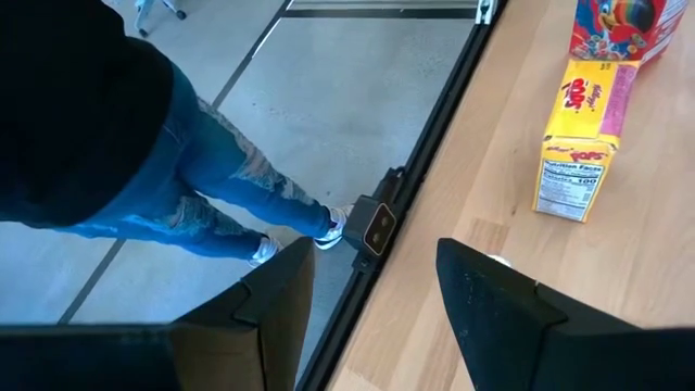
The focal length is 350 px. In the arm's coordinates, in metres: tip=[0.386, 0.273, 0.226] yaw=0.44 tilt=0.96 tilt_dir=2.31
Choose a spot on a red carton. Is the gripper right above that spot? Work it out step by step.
Red carton: at (623, 30)
Where the gripper would land: (467, 350)
Offset right in the picture ≈ 0.189 m
Offset up in the picture ≈ 0.255 m
Picture right, in the arm's axes = (cos(yaw), sin(yaw)) = (cos(0.44), sin(0.44)) = (0.905, 0.426)
Picture up, in the arm's axes = (-sin(yaw), cos(yaw)) = (-0.426, 0.905)
Move = offset right × picture right + offset up × picture up = 0.189 × (0.905, 0.426) + 0.255 × (-0.426, 0.905) = (0.062, 0.311) m
Goal = tip + move = (0.386, 0.273) + (0.062, 0.311) = (0.448, 0.584) m
Distance to move = √(0.062² + 0.311²) = 0.317 m
Lined up (within 0.02 m)? 0.317 ≥ 0.02, so no
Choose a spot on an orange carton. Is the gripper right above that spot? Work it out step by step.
Orange carton: at (584, 124)
Where the gripper would land: (467, 350)
Offset right in the picture ≈ 0.104 m
Offset up in the picture ≈ 0.111 m
Picture right, in the arm's axes = (cos(yaw), sin(yaw)) = (cos(0.44), sin(0.44)) = (0.905, 0.426)
Picture up, in the arm's axes = (-sin(yaw), cos(yaw)) = (-0.426, 0.905)
Move = offset right × picture right + offset up × picture up = 0.104 × (0.905, 0.426) + 0.111 × (-0.426, 0.905) = (0.047, 0.145) m
Goal = tip + move = (0.386, 0.273) + (0.047, 0.145) = (0.433, 0.418) m
Distance to move = √(0.047² + 0.145²) = 0.152 m
Lined up (within 0.02 m)? 0.152 ≥ 0.02, so no
